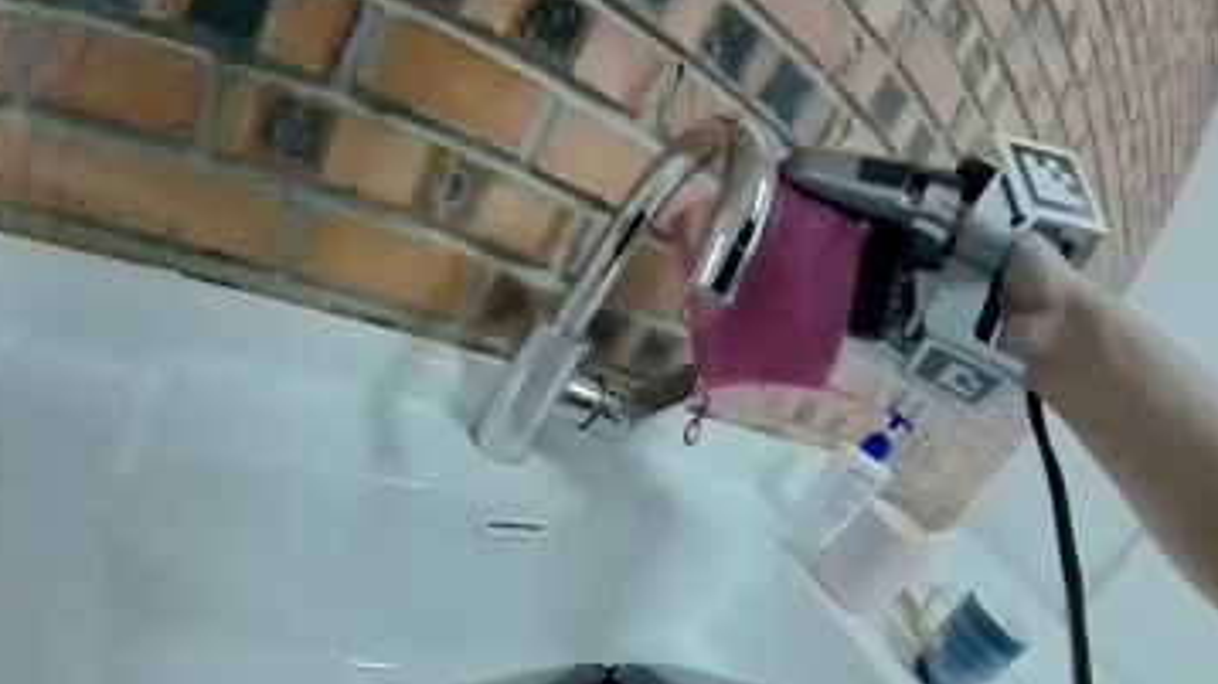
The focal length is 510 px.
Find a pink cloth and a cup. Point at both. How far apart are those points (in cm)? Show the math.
Pink cloth: at (784, 328), depth: about 30.8 cm
Cup: at (971, 648), depth: about 36.3 cm
Offset across the image: about 34.1 cm
Depth offset = 36.3 - 30.8 = 5.5 cm
Straight-line distance = sqrt(offset across the image^2 + depth offset^2) = sqrt(34.1^2 + 5.5^2) = 34.5 cm
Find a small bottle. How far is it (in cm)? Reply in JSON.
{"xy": [852, 478], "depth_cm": 49.6}
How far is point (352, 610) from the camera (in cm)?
30.5
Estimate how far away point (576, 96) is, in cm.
31.0
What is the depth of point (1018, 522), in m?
1.01
